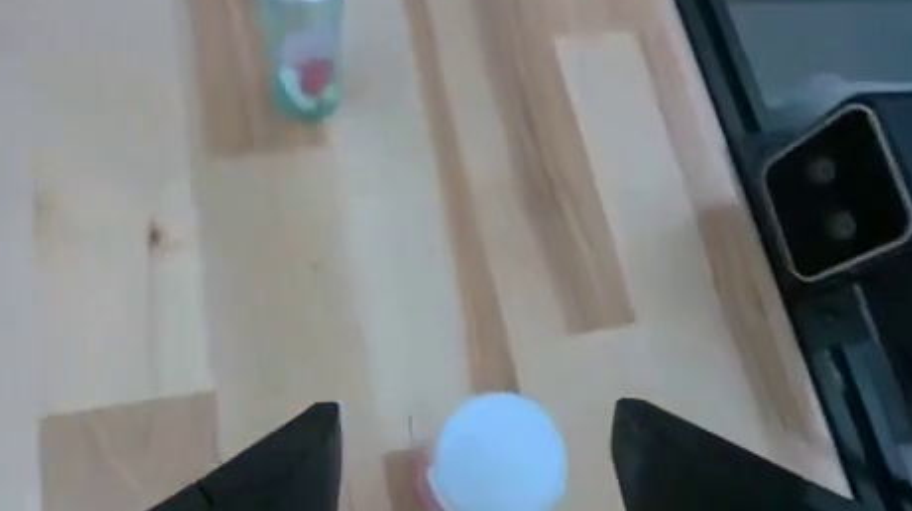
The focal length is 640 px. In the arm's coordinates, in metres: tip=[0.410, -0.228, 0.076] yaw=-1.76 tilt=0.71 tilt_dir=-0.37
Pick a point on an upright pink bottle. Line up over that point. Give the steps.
Upright pink bottle: pixel (496, 460)
Going straight down, the gripper lands at: (459, 445)
Error right in the picture ≈ 0.008 m
Error up in the picture ≈ -0.003 m
Picture right, in the arm's axes = (cos(yaw), sin(yaw)) = (cos(-1.76), sin(-1.76)) = (-0.188, -0.982)
Picture up, in the arm's axes = (-sin(yaw), cos(yaw)) = (0.982, -0.188)
Move = error right × picture right + error up × picture up = 0.008 × (-0.188, -0.982) + (-0.003) × (0.982, -0.188) = (-0.004, -0.007) m
Target = tip + move = (0.410, -0.228) + (-0.004, -0.007) = (0.406, -0.235) m
Distance to move = √((-0.004)² + (-0.007)²) = 0.008 m
Already lined up (within 0.02 m)? 0.008 < 0.02, so yes
